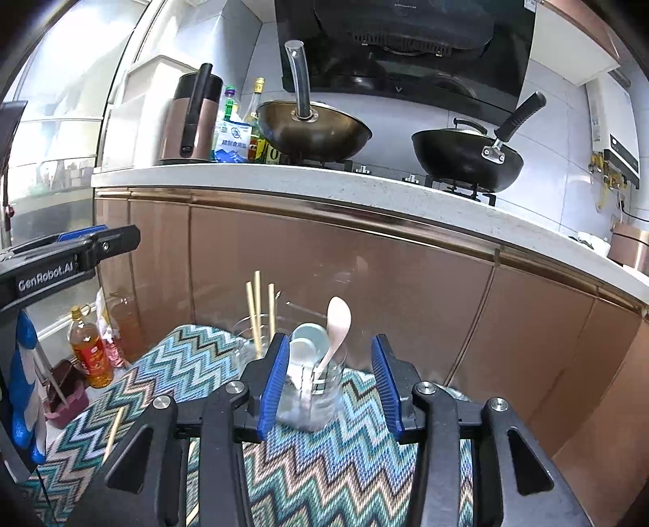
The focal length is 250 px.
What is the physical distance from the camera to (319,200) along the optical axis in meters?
0.37

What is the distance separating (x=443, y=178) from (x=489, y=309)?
1.243 ft

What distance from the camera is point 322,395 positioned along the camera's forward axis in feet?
0.94

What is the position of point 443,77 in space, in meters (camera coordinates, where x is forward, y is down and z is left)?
(0.590, -0.687, -0.390)

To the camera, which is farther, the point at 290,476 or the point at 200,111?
the point at 200,111

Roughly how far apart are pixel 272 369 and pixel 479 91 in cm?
99.9

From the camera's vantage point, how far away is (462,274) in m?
0.35

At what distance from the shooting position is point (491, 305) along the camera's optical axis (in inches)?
13.97

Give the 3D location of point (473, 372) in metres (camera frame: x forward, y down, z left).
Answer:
(0.399, 0.185, -0.276)

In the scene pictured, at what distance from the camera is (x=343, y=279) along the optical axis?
40.1 cm

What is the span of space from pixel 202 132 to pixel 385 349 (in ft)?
2.06

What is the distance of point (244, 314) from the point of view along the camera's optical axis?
477 millimetres

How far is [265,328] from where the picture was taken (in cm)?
33.9

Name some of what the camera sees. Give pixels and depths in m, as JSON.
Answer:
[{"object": "cloth", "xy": [345, 466], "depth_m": 0.253}, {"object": "chopstick jar", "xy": [256, 339], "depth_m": 0.315}, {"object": "pink spoon", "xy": [337, 328], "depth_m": 0.286}]

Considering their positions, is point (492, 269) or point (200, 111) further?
point (200, 111)

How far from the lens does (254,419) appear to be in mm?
65

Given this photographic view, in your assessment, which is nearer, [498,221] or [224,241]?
[498,221]

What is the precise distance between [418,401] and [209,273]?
48.6cm
